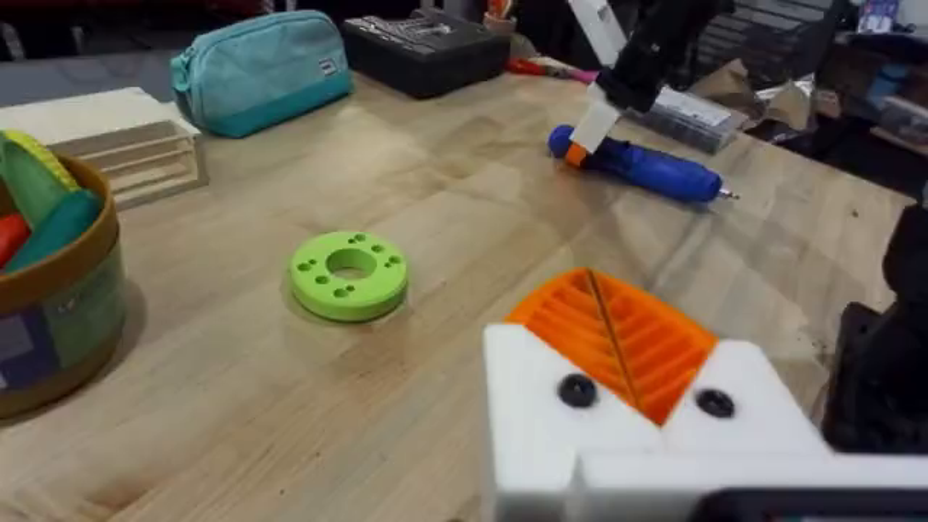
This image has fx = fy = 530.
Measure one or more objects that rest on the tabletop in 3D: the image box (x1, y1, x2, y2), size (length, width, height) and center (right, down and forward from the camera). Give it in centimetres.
green plastic disc: [289, 232, 407, 322]; [8.3, 8.3, 2.2]; [-8.8, 1.4, 40.2] cm

